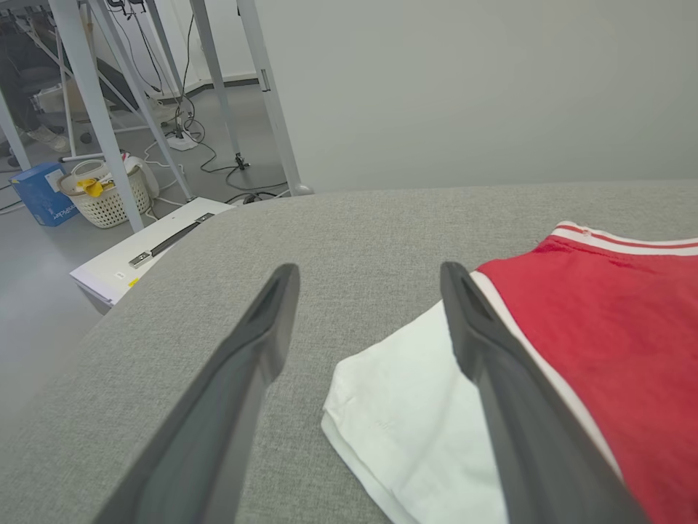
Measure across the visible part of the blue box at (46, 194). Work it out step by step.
Actual size ≈ 19.4 cm
Endpoints: (33, 167), (60, 222)
Apparent size = √((60 − 33)² + (222 − 167)²) = 61 px
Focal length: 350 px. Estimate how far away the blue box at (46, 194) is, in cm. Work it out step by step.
Depth = focal length × actual size ÷ apparent size = 350 × 19.4 ÷ 61 = 111.3 cm
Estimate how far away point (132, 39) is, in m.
1.897
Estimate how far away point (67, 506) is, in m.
0.163
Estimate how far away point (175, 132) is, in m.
1.705
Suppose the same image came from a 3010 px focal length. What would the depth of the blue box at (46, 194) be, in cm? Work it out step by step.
Depth = focal length × actual size ÷ apparent size = 3010 × 19.4 ÷ 61 = 957.3 cm
